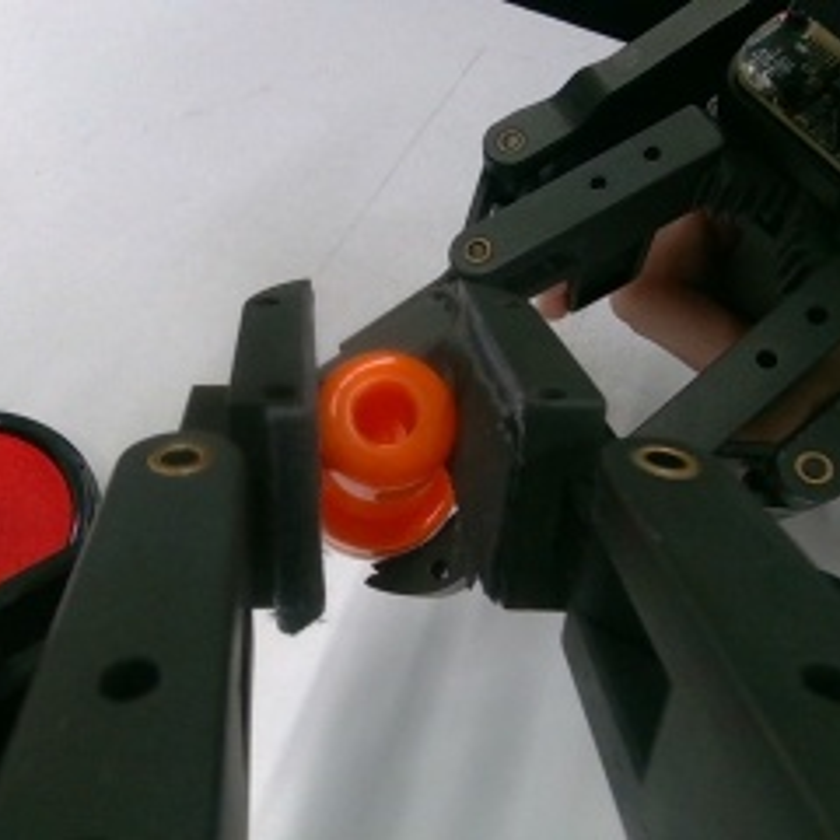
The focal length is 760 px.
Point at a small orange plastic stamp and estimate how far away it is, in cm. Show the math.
Pixel: (386, 418)
Edges: (386, 351), (386, 554)
Apparent size = 554 − 351 = 203 px
Physical size ≈ 2.8 cm
Depth = focal length × physical size ÷ apparent size = 760 × 2.8 ÷ 203 = 10.5 cm
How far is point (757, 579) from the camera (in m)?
0.060
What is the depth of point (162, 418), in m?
0.223
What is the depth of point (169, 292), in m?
0.255
